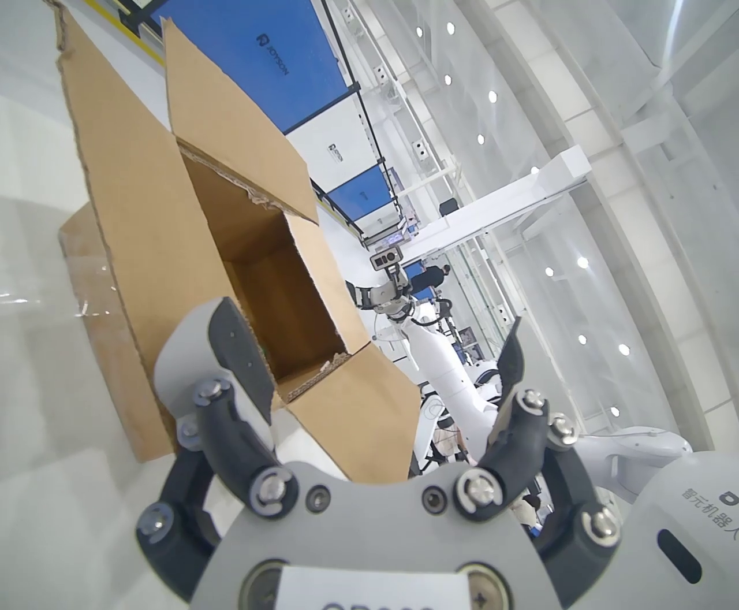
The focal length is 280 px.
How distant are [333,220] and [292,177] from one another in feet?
14.128

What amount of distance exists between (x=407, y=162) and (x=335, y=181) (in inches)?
99.20

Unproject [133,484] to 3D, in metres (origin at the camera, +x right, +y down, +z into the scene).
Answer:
(-0.207, 0.153, 0.219)

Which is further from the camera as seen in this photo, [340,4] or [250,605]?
[340,4]

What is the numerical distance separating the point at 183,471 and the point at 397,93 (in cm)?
684.4

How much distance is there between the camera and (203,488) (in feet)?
0.241

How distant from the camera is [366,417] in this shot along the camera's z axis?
10.57 inches

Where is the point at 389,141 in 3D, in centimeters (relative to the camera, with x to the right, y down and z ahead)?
(27.4, -343.7, 571.9)

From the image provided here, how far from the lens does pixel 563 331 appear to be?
6.154 metres

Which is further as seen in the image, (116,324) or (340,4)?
(340,4)

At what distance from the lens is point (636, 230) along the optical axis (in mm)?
4099

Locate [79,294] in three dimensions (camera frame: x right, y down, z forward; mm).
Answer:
(-270, -10, 235)

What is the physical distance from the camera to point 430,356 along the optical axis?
1.986 ft

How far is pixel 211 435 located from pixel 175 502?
0.022 metres

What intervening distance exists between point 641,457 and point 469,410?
0.938 ft

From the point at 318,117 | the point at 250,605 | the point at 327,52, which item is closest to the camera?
the point at 250,605

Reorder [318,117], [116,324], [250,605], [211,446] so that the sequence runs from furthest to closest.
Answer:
[318,117] > [116,324] > [211,446] > [250,605]

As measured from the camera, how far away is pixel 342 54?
239.0 centimetres

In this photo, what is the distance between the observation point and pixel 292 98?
8.407 ft

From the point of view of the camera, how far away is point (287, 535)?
0.050m

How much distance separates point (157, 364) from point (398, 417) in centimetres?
28.0

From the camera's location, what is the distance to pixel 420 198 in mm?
6151

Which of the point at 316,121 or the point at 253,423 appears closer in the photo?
the point at 253,423
